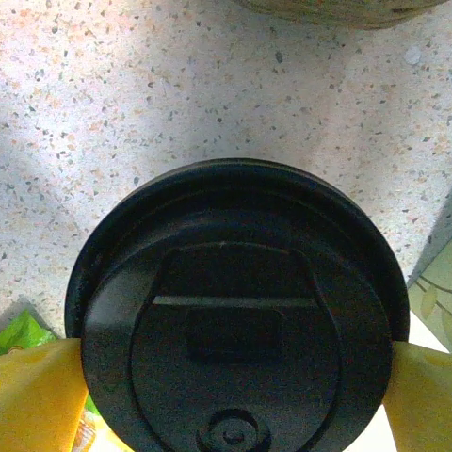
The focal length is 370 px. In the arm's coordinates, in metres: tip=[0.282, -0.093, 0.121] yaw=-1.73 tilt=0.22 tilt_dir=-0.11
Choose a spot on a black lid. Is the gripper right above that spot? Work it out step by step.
Black lid: pixel (236, 298)
Where the gripper would land: (231, 360)
Gap right in the image ≈ 0.002 m
Gap up in the image ≈ 0.021 m
Image right, in the arm's axes = (cos(yaw), sin(yaw)) = (cos(-1.73), sin(-1.73)) = (-0.159, -0.987)
Image up, in the arm's axes = (-sin(yaw), cos(yaw)) = (0.987, -0.159)
Move = gap right × image right + gap up × image up = 0.002 × (-0.159, -0.987) + 0.021 × (0.987, -0.159) = (0.020, -0.005) m
New position = tip + move = (0.282, -0.093) + (0.020, -0.005) = (0.302, -0.098) m
Length of the move = √(0.020² + (-0.005)²) = 0.021 m
Lined up (within 0.02 m)? 0.021 ≥ 0.02, so no
